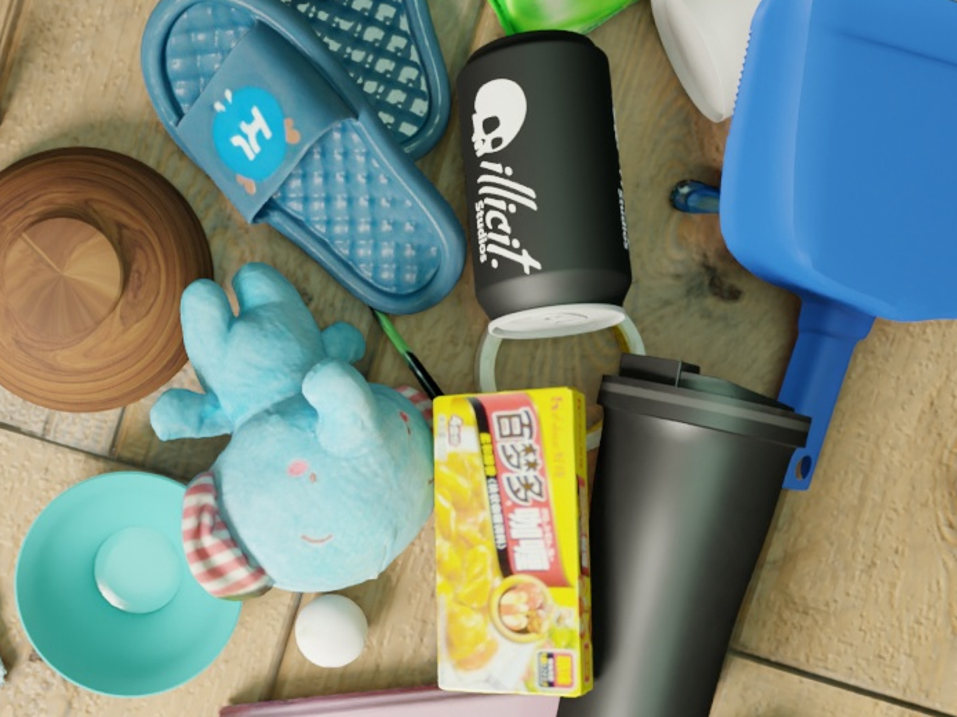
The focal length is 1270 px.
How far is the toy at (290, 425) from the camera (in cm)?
65.9
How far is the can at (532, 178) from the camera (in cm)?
66.1
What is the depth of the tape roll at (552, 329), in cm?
70.9
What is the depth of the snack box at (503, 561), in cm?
64.3
